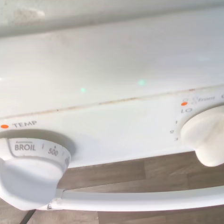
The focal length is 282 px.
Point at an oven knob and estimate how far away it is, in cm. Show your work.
Location: (18, 178)
Endpoints: (3, 199), (30, 138)
Size in the image = √((30 − 3)² + (199 − 138)²) = 67 px
Actual size ≈ 3.7 cm
Distance = focal length × actual size / size in the image = 282 × 3.7 / 67 = 15.6 cm
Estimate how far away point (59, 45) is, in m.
0.135
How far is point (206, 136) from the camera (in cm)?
18.4
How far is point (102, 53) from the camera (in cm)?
13.6
